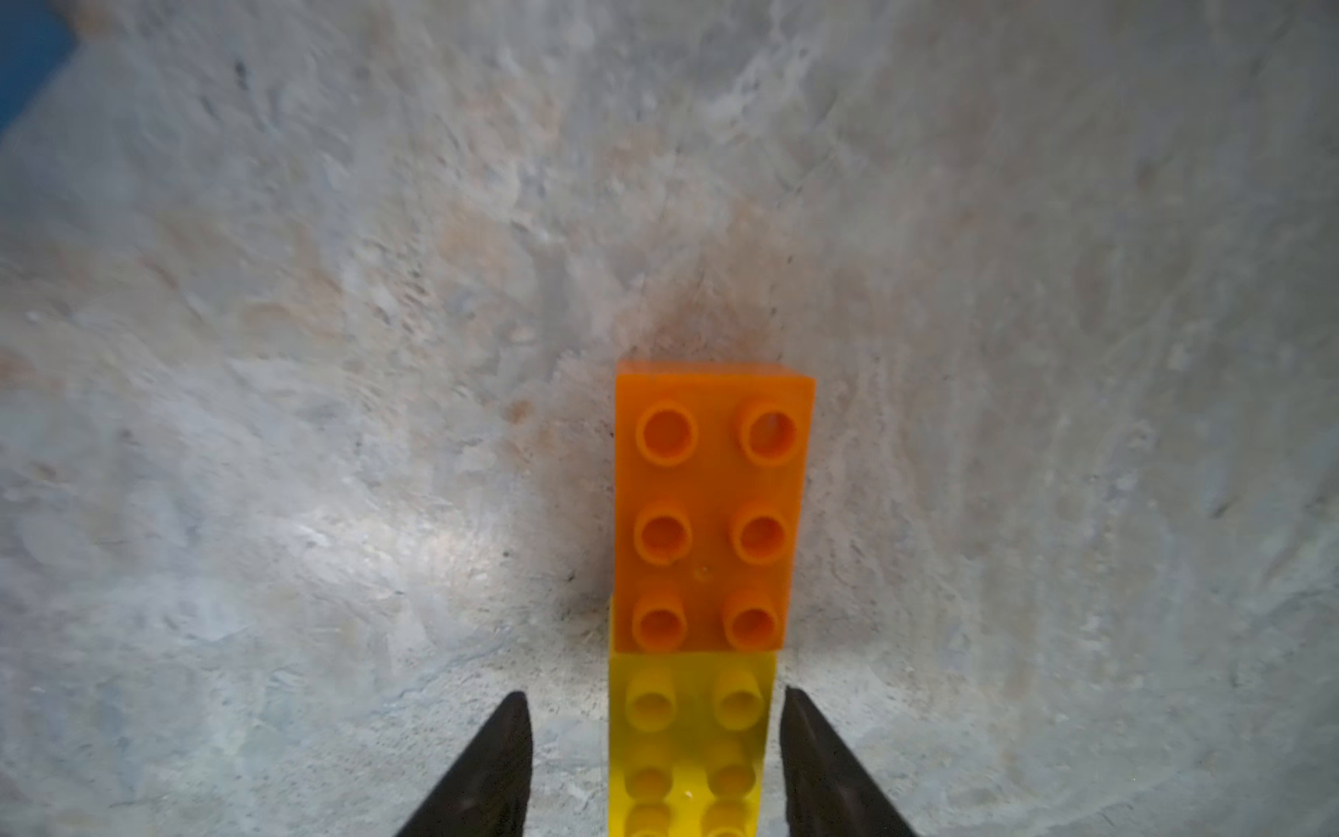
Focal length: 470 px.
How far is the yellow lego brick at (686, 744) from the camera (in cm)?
9.1
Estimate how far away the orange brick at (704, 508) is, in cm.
7.9
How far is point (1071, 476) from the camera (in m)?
0.105
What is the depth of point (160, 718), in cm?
10.8
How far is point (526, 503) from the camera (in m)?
0.099
